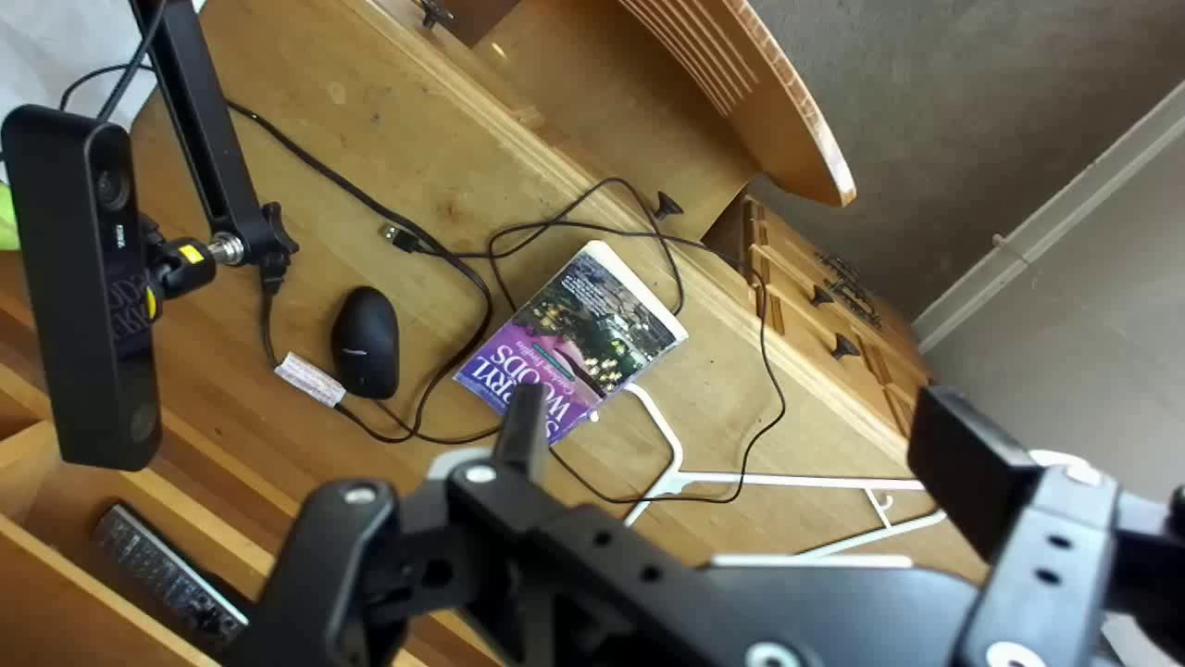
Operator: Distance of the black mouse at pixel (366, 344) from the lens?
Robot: Approx. 54.5 cm
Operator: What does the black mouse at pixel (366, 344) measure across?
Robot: Approx. 5.5 cm
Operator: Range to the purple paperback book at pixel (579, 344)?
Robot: Approx. 51.0 cm
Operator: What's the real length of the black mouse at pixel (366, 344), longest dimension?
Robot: Approx. 9.6 cm
